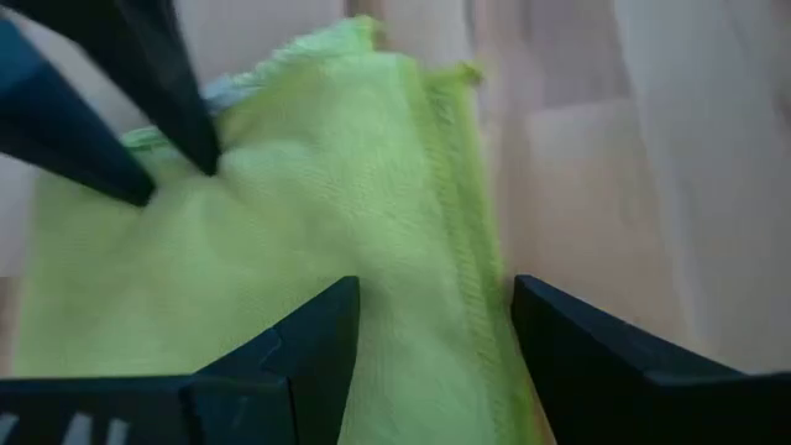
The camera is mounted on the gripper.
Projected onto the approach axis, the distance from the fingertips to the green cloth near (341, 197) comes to 1.6 cm.
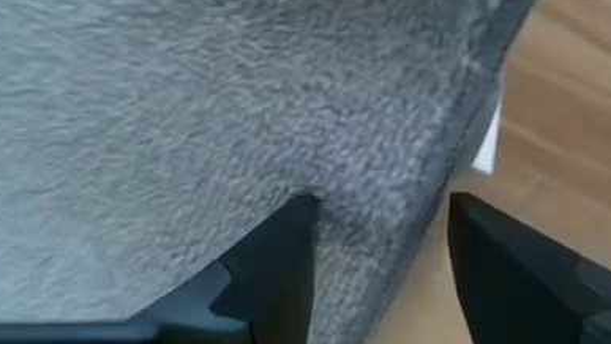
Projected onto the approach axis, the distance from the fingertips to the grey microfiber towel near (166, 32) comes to 1.3 cm.
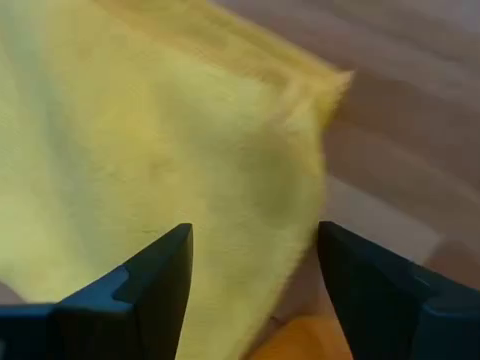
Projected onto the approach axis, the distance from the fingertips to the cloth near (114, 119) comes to 3.5 cm.
